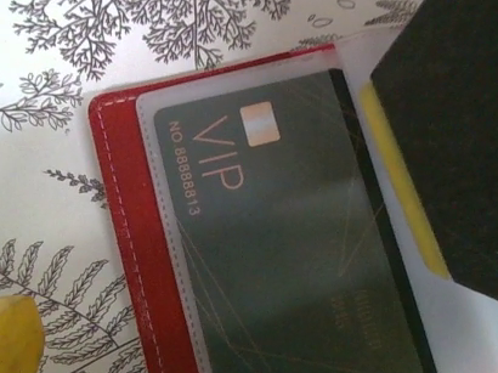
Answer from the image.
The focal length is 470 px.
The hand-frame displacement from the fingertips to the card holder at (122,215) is 39 mm left, 2 mm up and 31 mm forward.
